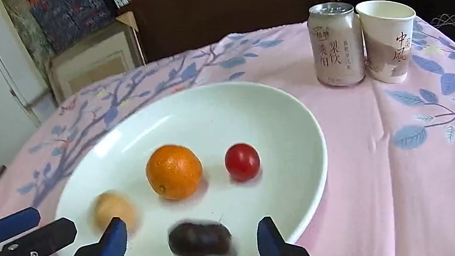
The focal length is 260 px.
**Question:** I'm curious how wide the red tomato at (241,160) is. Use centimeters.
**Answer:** 2.8 cm

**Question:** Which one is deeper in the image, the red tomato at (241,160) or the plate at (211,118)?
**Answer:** the plate

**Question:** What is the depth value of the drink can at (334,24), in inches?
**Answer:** 8.7 in

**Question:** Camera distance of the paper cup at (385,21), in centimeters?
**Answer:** 18.3 cm

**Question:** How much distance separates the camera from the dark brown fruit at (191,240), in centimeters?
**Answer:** 15.7 cm

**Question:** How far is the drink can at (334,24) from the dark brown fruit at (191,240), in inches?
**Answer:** 9.8 in

